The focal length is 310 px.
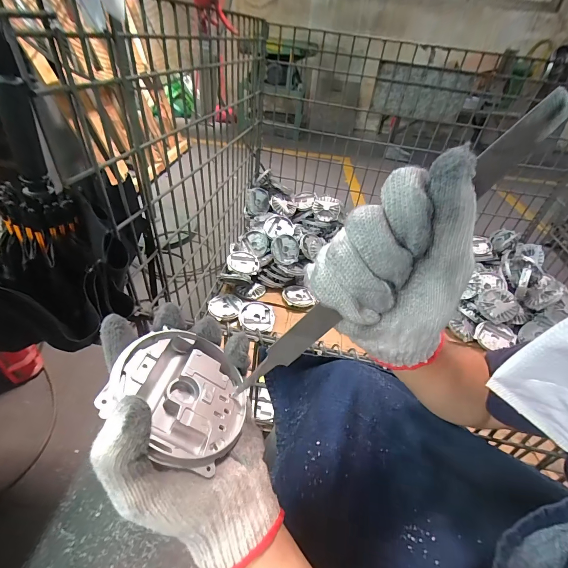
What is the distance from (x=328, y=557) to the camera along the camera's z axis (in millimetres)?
282

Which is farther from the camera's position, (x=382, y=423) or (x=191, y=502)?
(x=382, y=423)

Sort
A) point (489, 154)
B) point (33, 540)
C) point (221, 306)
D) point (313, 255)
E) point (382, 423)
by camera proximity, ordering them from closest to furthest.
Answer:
point (489, 154) < point (382, 423) < point (33, 540) < point (221, 306) < point (313, 255)

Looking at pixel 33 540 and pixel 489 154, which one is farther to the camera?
pixel 33 540

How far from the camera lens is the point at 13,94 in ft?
1.102

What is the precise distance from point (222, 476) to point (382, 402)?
23.6cm

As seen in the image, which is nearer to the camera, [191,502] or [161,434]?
[191,502]

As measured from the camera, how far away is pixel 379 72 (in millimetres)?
977

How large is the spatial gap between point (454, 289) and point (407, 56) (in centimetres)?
104.6

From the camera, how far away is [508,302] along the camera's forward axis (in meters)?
0.964

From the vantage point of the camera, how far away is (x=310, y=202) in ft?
4.280

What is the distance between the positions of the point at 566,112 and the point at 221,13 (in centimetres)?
84.0

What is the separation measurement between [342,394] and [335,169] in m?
1.075

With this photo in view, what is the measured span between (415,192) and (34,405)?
108.9 centimetres

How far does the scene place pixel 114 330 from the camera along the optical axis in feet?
0.797

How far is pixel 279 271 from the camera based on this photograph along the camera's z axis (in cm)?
109.3

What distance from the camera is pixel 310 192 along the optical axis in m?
1.322

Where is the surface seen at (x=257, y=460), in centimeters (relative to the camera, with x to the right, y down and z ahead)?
(-2.1, 13.7, 23.9)

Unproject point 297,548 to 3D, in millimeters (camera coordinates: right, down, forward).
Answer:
(10, 201, 233)

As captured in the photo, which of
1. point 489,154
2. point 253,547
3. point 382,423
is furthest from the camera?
point 382,423

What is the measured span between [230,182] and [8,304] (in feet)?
2.602

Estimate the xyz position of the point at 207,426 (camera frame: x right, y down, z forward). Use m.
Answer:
(-0.058, 0.108, 0.235)

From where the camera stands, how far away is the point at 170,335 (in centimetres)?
27.0
